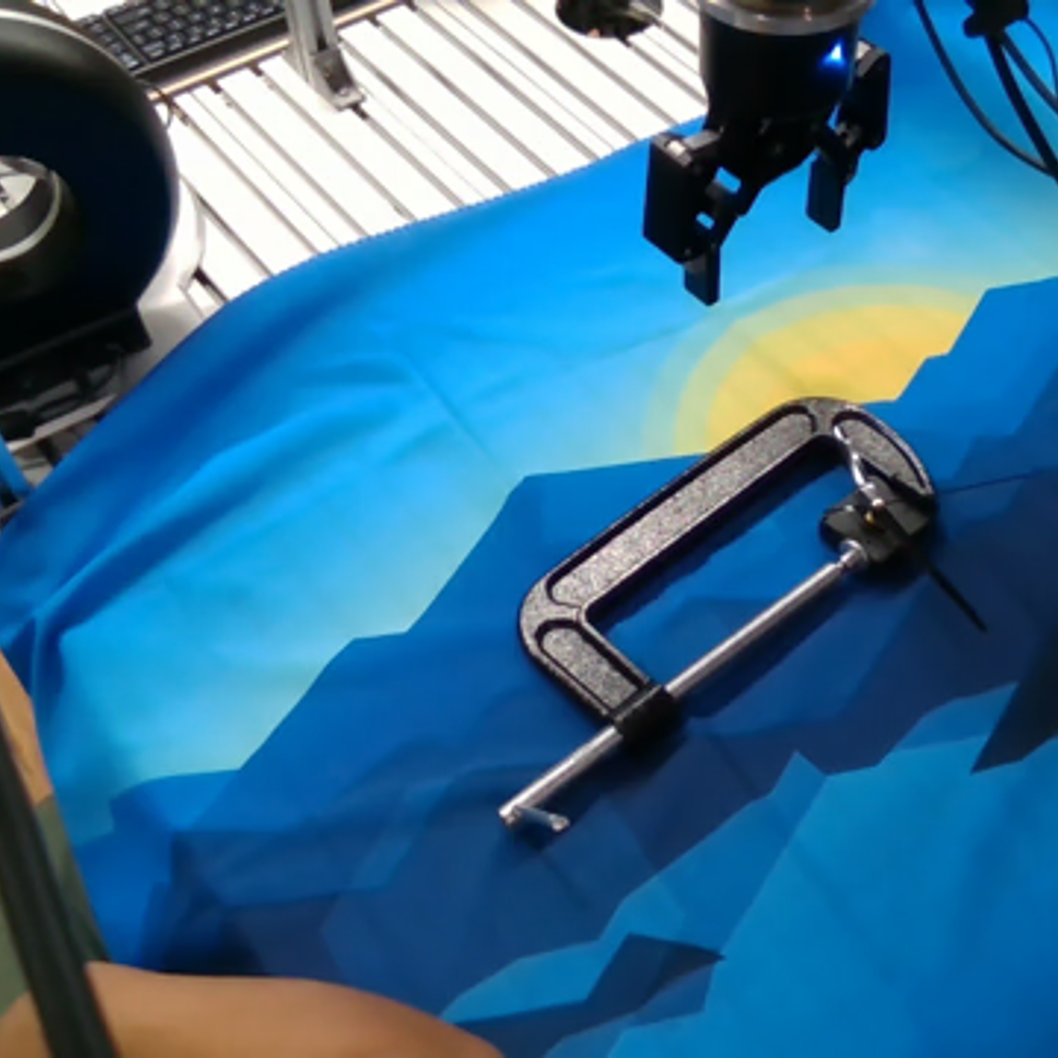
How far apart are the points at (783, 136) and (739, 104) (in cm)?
3.4
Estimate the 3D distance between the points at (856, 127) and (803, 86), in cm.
11.3
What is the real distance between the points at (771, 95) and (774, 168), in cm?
6.3
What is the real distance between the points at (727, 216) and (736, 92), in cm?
6.8
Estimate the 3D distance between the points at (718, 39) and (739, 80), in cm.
2.0
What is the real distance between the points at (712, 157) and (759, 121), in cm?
3.8
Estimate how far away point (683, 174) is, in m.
0.64
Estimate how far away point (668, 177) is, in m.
0.66
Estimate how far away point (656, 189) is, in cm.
66.0
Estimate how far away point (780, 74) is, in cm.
61.7
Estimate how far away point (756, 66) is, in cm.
61.5
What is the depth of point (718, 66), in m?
0.63
